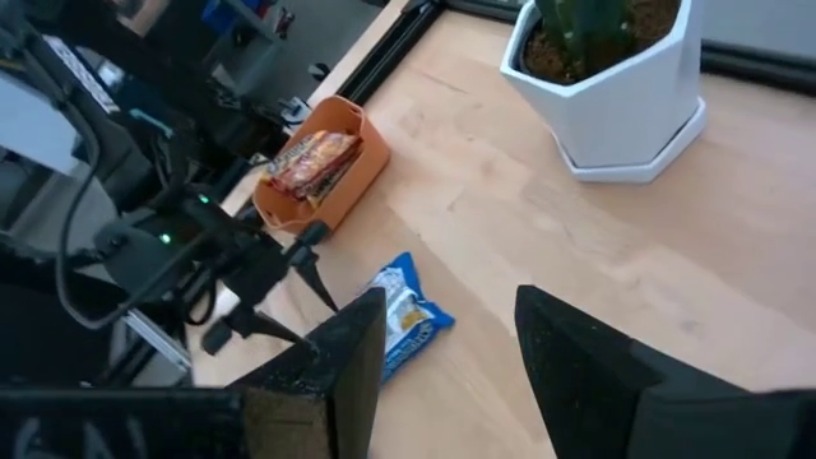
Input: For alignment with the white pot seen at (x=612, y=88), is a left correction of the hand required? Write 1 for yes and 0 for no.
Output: 0
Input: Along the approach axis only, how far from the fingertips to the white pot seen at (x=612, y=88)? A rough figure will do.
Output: I'd say 0.20 m.
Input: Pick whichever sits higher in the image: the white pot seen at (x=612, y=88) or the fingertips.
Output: The white pot seen at (x=612, y=88) is higher in the image.
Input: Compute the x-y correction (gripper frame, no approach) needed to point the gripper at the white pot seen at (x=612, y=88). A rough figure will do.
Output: The gripper should go 0.13 m right and 0.05 m up.
